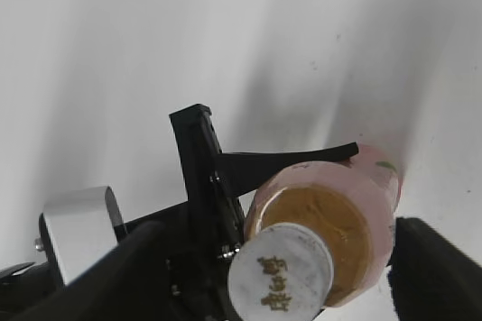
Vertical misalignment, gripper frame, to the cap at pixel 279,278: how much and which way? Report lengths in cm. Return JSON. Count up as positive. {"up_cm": -1.2}
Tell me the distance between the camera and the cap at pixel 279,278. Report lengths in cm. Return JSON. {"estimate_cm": 12.9}
